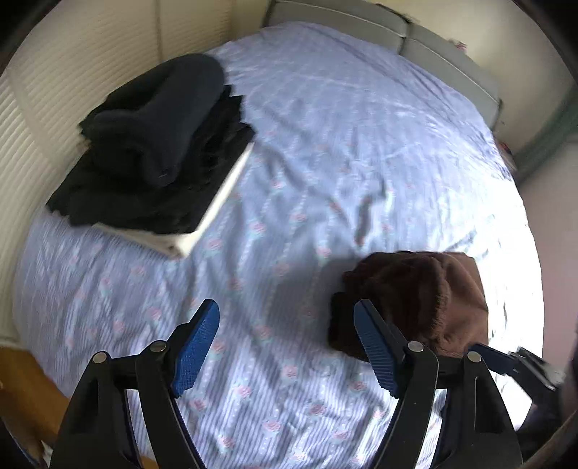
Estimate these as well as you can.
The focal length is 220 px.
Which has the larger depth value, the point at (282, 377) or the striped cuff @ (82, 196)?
Not in frame.
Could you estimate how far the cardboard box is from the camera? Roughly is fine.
No cardboard box in this image.
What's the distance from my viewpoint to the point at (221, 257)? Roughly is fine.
0.29 m.
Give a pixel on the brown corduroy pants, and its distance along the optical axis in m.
(418, 299), 0.20 m
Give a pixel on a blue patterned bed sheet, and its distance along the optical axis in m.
(307, 151), 0.39 m
